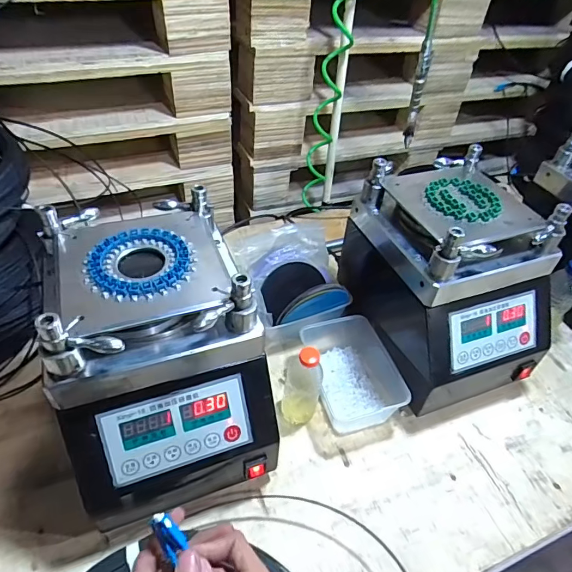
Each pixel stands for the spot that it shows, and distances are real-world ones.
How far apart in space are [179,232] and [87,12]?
78.7 centimetres

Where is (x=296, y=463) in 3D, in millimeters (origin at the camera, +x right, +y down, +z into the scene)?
(15, 249, 602)

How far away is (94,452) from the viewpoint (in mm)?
436

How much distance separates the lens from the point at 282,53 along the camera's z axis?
0.860m

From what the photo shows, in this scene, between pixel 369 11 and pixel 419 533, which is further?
pixel 369 11

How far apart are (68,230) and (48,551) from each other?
374 mm

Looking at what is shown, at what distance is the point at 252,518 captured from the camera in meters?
0.543

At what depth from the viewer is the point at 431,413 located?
66.5 centimetres

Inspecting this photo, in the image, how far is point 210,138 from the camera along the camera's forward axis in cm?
93.9

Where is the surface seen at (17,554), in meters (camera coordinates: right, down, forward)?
(-0.312, 0.312, 0.499)

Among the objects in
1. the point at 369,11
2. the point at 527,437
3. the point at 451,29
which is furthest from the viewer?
the point at 369,11

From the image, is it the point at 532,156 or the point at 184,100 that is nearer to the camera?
the point at 184,100

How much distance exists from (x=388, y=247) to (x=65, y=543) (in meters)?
0.554

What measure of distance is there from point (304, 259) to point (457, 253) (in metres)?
0.294

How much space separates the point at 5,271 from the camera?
629mm

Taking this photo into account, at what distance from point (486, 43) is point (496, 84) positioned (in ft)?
0.495

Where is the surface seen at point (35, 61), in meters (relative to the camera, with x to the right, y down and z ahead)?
(-0.424, -0.381, 0.728)

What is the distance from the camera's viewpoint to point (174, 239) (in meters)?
0.496

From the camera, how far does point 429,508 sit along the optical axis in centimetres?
56.5

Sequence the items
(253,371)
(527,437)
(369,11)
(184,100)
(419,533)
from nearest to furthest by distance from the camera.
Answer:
(253,371), (419,533), (527,437), (184,100), (369,11)

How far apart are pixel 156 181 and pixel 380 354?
63.4cm

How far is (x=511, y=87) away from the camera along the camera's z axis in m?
1.164
